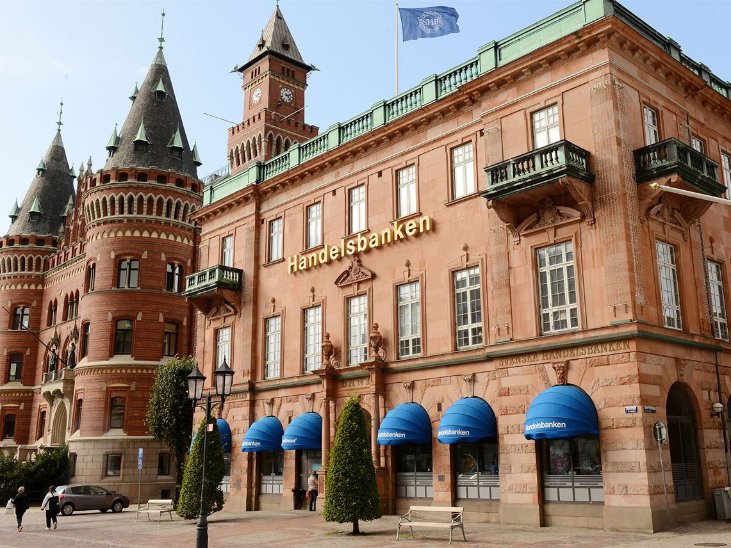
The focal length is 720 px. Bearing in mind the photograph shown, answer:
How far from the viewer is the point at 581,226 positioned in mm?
23551

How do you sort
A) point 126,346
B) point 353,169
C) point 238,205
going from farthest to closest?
1. point 126,346
2. point 238,205
3. point 353,169

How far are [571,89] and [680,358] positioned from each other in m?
9.67

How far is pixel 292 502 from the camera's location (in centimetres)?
3227

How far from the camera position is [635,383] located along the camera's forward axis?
69.2ft

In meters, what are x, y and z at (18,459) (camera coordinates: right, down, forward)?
(-29.02, 15.56, 59.83)

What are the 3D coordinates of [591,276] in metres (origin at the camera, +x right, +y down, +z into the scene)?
(7.20, 0.07, 22.94)

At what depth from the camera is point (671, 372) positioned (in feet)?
74.1

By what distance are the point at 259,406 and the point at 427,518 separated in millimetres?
12229

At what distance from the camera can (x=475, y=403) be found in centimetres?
2522

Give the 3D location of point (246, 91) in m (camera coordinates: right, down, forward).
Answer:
(-12.02, -18.38, 72.32)

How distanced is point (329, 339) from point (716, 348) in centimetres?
1560

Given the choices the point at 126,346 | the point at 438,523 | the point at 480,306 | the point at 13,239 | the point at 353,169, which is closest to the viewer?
the point at 438,523

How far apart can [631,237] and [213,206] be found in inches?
980

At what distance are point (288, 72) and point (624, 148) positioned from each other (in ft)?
172

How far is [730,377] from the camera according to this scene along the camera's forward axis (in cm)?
2528

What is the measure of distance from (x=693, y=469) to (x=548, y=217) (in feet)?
30.6

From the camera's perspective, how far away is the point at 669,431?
2266 cm

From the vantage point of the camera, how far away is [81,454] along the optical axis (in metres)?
50.9

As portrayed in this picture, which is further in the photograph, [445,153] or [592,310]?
[445,153]

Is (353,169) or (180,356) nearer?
(353,169)

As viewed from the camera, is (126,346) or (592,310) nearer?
(592,310)

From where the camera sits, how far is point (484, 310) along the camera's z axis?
2626 cm
